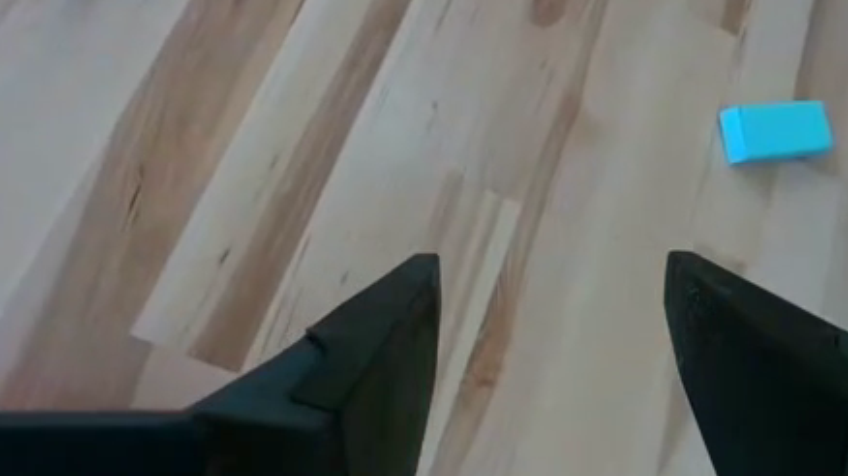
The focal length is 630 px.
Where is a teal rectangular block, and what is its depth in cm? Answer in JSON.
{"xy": [777, 130], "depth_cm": 34.2}
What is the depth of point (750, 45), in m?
0.369
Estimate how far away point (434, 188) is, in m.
0.295
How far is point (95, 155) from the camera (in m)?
0.256
